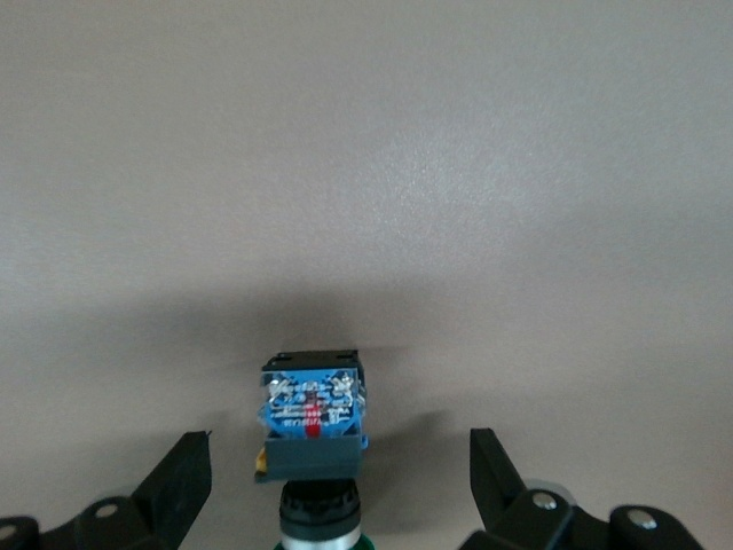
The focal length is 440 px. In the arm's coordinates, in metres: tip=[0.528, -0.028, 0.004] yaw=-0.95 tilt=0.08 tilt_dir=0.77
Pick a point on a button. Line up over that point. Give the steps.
Button: pixel (312, 430)
Where the gripper would land: (339, 438)
Offset right in the picture ≈ -0.008 m
Offset up in the picture ≈ 0.012 m
Picture right, in the arm's axes = (cos(yaw), sin(yaw)) = (cos(-0.95), sin(-0.95)) = (0.582, -0.813)
Picture up, in the arm's axes = (-sin(yaw), cos(yaw)) = (0.813, 0.582)
Move = offset right × picture right + offset up × picture up = -0.008 × (0.582, -0.813) + 0.012 × (0.813, 0.582) = (0.005, 0.013) m
New position = tip + move = (0.528, -0.028) + (0.005, 0.013) = (0.533, -0.015) m
Length of the move = √(0.005² + 0.013²) = 0.014 m
Lined up already (within 0.02 m)? 0.014 < 0.02, so yes
